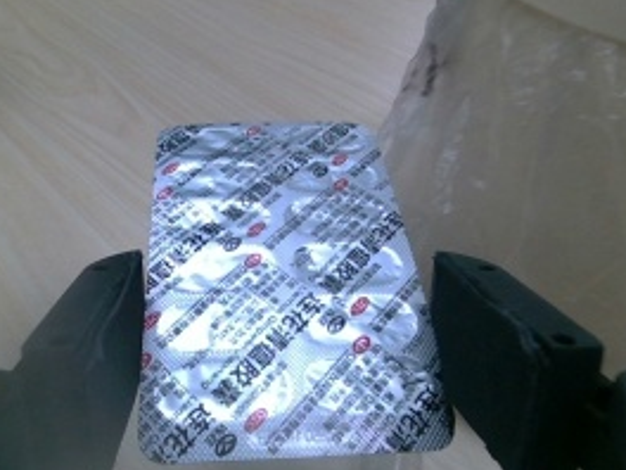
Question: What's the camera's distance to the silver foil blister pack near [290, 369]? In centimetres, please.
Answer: ~8.3 centimetres

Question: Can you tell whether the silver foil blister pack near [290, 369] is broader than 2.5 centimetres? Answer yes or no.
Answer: Yes

